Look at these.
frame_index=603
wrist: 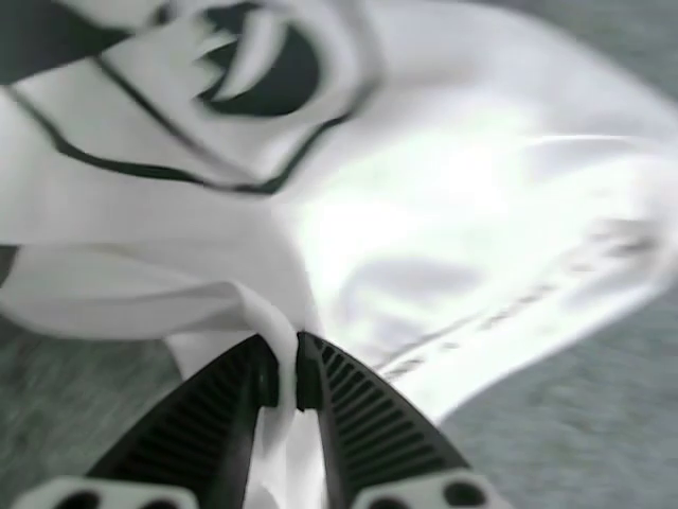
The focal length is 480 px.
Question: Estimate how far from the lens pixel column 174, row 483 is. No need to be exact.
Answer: 0.08 m

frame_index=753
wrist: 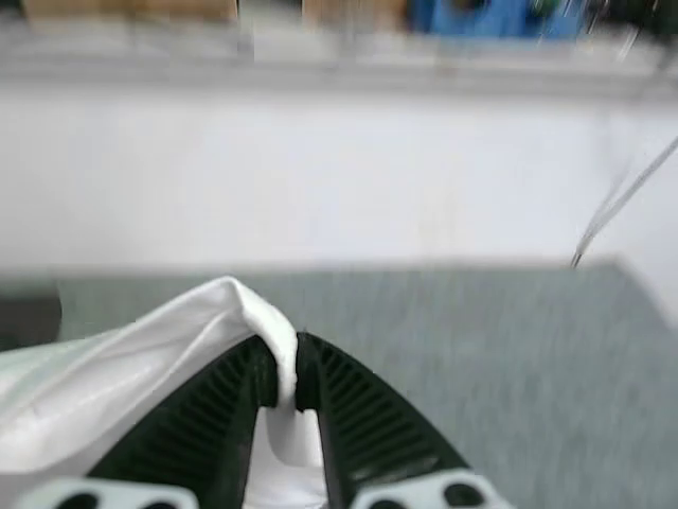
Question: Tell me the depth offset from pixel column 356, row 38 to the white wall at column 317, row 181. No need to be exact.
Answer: 0.09 m

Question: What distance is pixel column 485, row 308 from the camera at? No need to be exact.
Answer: 0.52 m

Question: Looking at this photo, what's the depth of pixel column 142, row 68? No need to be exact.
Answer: 0.46 m

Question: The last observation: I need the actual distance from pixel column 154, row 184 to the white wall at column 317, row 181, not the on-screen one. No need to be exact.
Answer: 0.18 m

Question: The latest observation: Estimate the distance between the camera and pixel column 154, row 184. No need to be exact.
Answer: 0.53 m

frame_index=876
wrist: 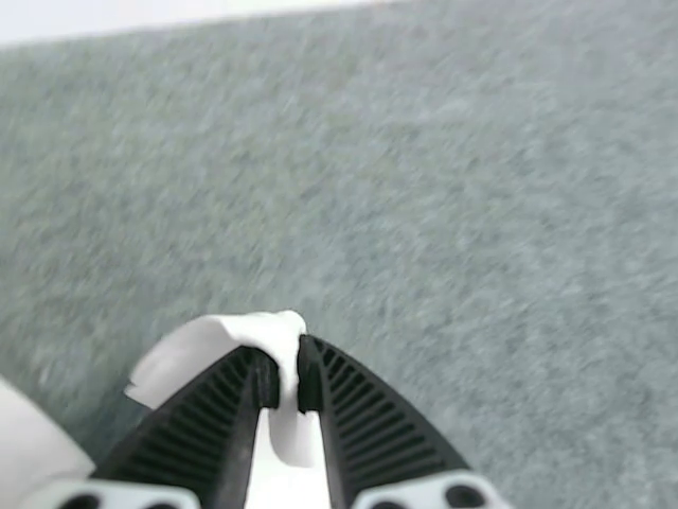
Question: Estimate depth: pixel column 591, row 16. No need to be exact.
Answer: 0.39 m

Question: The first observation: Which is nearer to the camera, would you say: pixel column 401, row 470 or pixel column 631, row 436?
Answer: pixel column 401, row 470

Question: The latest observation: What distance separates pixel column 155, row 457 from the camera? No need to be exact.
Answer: 0.08 m

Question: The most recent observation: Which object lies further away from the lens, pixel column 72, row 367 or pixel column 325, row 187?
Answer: pixel column 325, row 187

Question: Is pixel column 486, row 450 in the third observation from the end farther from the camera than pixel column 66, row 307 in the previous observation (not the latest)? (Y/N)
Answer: N

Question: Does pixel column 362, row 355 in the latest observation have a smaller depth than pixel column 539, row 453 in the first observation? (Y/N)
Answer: N

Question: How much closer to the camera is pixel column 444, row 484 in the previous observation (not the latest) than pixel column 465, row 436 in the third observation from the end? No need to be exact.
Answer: 0.09 m

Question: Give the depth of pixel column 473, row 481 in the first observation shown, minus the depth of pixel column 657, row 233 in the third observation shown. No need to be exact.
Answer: -0.19 m

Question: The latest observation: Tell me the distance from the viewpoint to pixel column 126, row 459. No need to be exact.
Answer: 0.08 m

